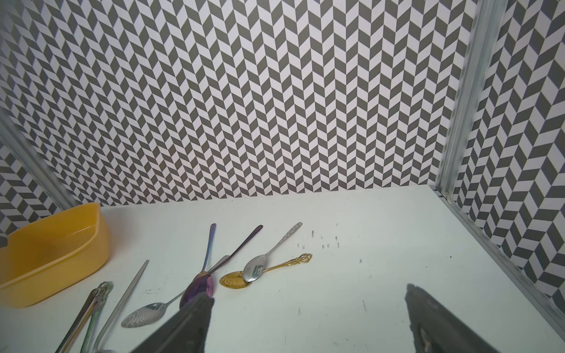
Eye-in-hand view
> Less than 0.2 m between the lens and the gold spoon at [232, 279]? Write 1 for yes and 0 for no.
0
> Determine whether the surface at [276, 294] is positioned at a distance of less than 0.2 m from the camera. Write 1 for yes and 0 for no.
0
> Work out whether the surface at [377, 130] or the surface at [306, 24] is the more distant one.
surface at [377, 130]
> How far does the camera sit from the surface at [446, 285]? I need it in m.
0.311
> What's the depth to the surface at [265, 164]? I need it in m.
0.557
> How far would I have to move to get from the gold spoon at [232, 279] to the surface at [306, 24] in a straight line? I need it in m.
0.480
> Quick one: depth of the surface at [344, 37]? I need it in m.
0.405
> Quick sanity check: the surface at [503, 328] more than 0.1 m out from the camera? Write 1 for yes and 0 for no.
1
